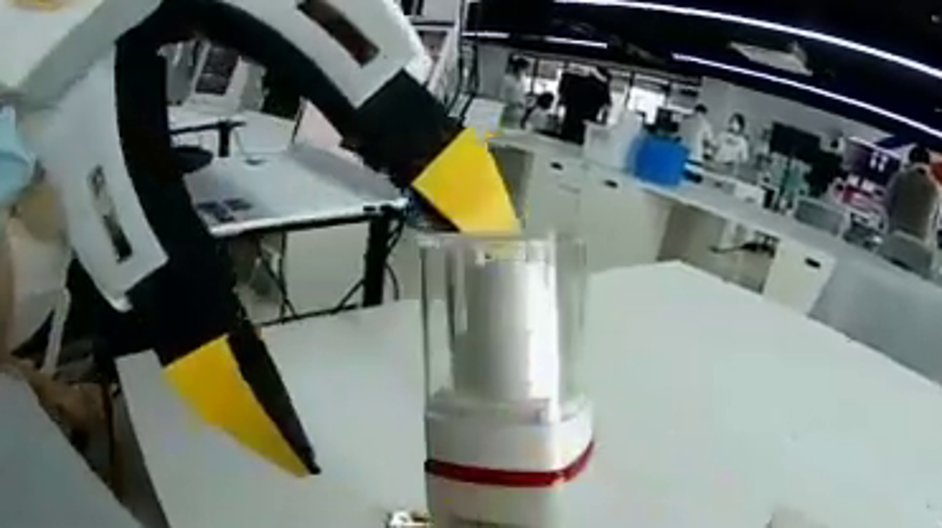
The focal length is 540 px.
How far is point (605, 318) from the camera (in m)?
0.789
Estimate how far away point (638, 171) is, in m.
2.884
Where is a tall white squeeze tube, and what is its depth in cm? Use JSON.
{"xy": [506, 300], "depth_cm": 8.3}
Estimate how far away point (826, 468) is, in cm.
51.9
